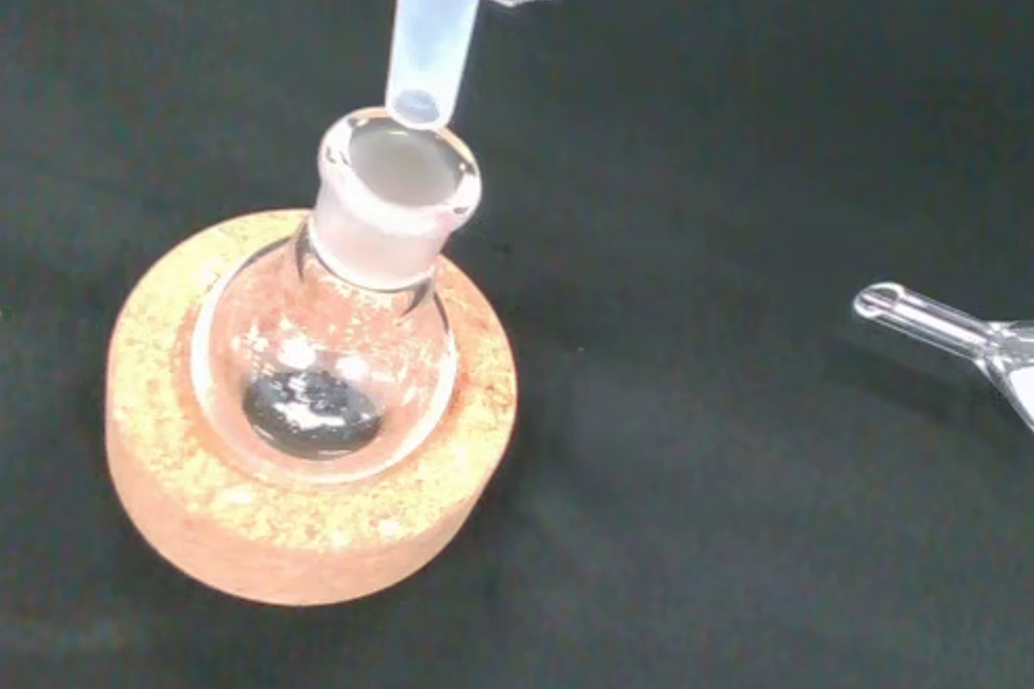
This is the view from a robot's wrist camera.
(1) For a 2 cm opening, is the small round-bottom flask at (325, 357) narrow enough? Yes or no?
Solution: No.
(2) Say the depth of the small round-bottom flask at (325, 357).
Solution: The camera is separated from the small round-bottom flask at (325, 357) by 24 cm.
